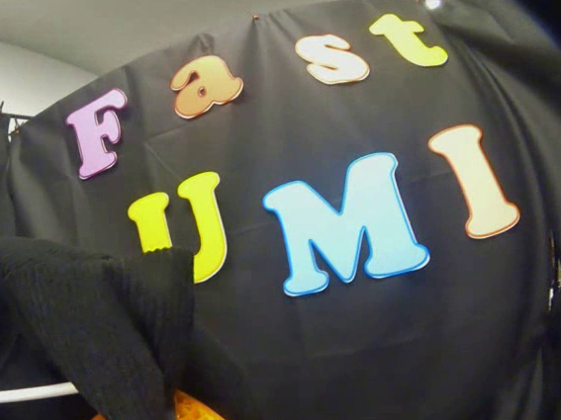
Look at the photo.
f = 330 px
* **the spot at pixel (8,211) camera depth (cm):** 86.7
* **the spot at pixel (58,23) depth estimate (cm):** 161.9
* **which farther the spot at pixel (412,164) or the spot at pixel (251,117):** spot at pixel (251,117)
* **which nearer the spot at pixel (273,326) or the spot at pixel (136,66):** spot at pixel (273,326)
